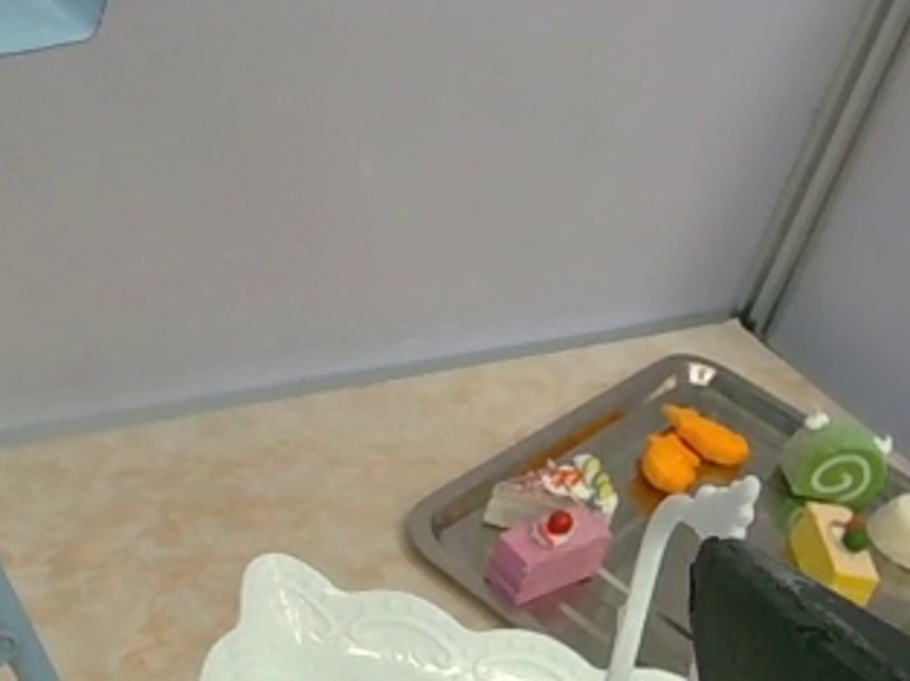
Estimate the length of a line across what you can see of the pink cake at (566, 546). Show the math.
Physical size ~ 7.7 cm
Endpoints: (487, 579), (610, 528)
Size in the image = sqrt((610 - 487)**2 + (579 - 528)**2) = 133 px
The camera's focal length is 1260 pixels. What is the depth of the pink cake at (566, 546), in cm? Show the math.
Distance = focal length * physical size / size in the image = 1260 * 7.7 / 133 = 72.9 cm
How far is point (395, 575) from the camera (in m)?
0.700
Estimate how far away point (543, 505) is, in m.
0.728
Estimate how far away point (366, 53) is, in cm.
72.0
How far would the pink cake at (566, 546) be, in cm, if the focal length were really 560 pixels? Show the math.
Distance = focal length * physical size / size in the image = 560 * 7.7 / 133 = 32.4 cm
